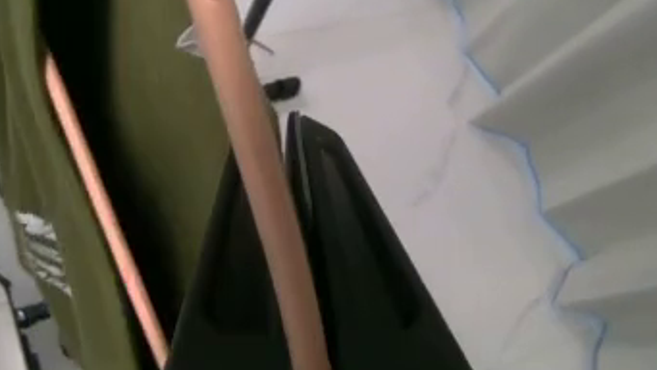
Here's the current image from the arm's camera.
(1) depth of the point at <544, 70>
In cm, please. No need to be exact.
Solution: 129 centimetres
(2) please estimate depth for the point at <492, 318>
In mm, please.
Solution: 1335 millimetres
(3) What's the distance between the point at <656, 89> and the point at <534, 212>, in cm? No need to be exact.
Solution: 38 centimetres
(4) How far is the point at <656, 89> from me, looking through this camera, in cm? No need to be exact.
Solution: 118 centimetres
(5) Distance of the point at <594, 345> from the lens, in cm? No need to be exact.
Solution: 140 centimetres
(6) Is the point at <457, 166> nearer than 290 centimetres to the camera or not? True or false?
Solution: true
